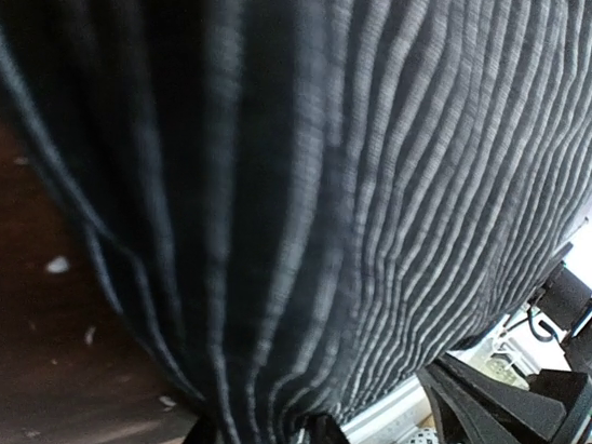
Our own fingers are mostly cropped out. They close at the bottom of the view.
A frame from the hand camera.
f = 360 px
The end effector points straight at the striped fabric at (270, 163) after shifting 0.0 cm to the right and 7.6 cm up.
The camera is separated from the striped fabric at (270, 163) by 5.0 cm.
